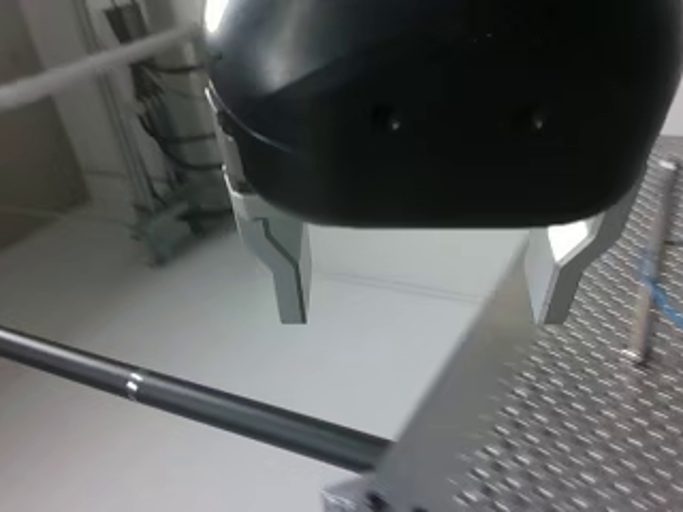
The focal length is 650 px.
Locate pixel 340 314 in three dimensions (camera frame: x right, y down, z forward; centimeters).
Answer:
(-0.3, 16.2, 178.1)

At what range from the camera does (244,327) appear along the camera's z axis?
1.791 meters

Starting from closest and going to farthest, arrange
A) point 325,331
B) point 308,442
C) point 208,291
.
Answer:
1. point 308,442
2. point 325,331
3. point 208,291

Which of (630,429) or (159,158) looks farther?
(159,158)

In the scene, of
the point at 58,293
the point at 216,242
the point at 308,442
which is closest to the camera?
the point at 308,442

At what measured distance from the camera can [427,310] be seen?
174.3cm

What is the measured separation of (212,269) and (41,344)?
1468 millimetres

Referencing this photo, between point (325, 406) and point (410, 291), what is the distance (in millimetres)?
487

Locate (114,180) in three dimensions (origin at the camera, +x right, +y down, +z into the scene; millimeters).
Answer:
(-888, -295, 2608)

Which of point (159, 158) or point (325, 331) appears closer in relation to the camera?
point (325, 331)

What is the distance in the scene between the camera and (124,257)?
2269 mm

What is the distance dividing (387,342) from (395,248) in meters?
0.277

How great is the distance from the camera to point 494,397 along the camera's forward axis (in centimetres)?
45.5

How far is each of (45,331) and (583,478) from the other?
1.839 meters

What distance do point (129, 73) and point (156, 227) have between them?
474 mm

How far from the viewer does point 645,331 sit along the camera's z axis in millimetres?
454

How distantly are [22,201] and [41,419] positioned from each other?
1.224 m

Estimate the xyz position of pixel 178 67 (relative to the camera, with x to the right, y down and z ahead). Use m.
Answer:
(-0.500, -0.580, 2.049)

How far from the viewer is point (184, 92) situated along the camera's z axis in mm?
2094

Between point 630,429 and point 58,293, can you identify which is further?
point 58,293

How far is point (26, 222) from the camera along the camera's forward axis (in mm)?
2584

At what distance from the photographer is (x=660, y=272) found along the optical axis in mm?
428

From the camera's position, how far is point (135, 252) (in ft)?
7.506
